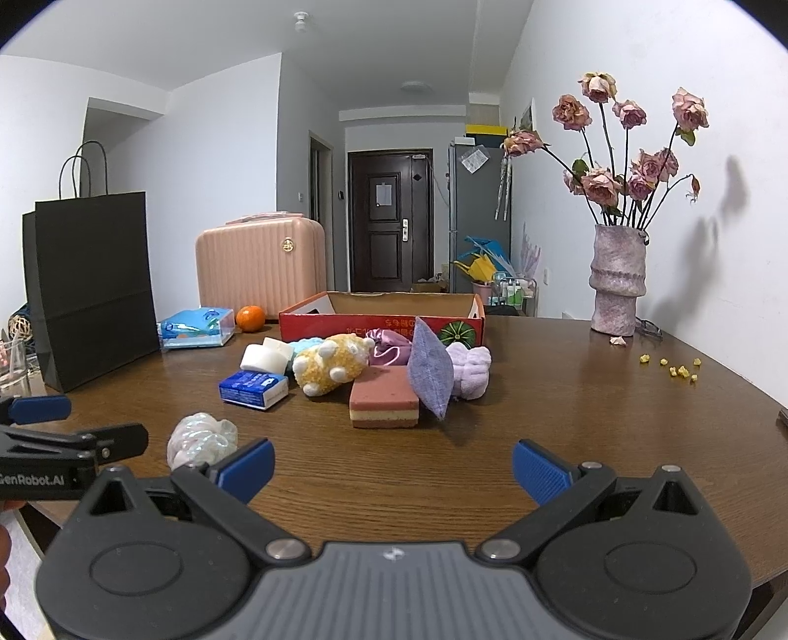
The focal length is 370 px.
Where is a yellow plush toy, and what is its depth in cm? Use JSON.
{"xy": [338, 361], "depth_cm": 40.3}
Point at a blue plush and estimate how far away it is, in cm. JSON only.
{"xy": [431, 369], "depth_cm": 33.7}
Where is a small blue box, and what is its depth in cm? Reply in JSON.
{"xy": [252, 390], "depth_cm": 40.7}
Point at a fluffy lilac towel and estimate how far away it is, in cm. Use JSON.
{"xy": [472, 365], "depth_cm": 42.8}
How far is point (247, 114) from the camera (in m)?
2.527
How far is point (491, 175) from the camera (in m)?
2.929
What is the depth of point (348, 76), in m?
3.013
